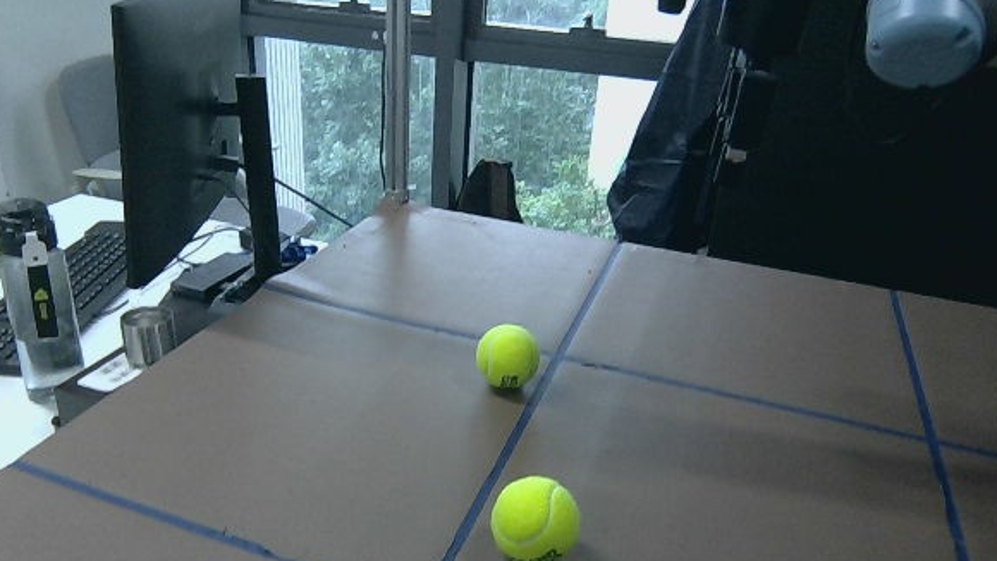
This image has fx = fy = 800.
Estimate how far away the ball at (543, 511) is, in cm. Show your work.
Actual size ~ 6.9 cm
Edges: (503, 552), (566, 489)
Size in the image = sqrt((566 - 503)**2 + (552 - 489)**2) = 89 px
Distance = focal length * actual size / size in the image = 800 * 6.9 / 89 = 62.0 cm
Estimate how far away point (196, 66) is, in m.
1.062
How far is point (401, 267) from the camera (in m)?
1.133
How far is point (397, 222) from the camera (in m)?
1.293
